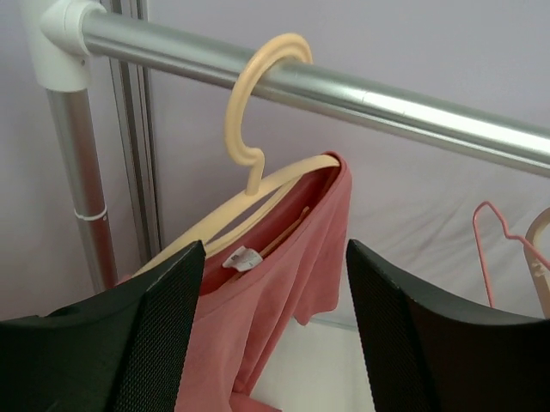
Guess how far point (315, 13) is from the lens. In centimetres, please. 31.4 cm
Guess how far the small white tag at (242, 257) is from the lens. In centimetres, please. 23.5 cm
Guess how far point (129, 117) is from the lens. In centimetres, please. 37.9 cm
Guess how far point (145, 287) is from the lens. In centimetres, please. 9.3 cm
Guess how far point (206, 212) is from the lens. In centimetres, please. 49.7 cm
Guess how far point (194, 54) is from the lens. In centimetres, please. 14.7 cm
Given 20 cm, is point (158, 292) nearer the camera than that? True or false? true
